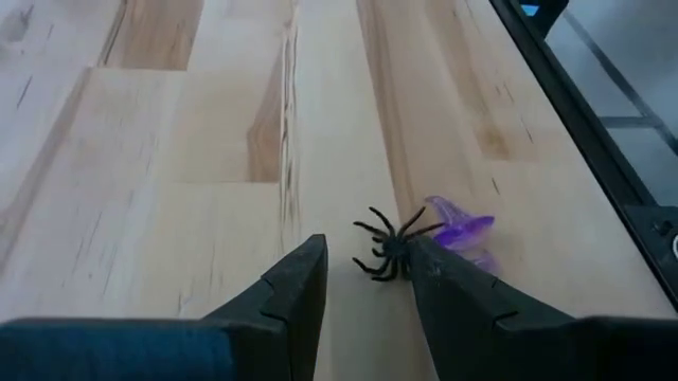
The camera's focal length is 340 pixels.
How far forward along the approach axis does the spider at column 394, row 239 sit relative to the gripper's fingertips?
1.0 cm.
